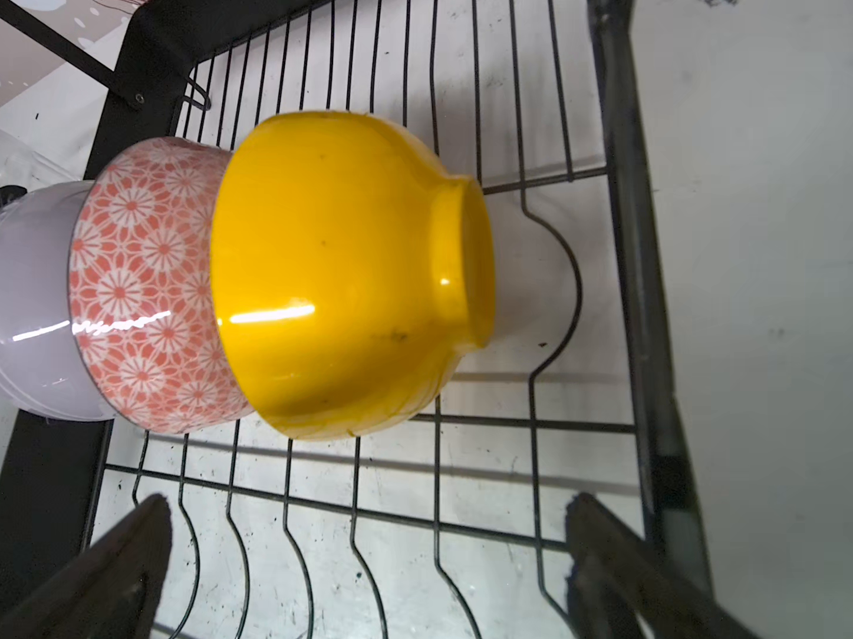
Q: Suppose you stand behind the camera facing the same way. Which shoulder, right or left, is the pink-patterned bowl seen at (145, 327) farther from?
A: Right
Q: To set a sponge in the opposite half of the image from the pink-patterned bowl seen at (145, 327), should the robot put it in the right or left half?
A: Right
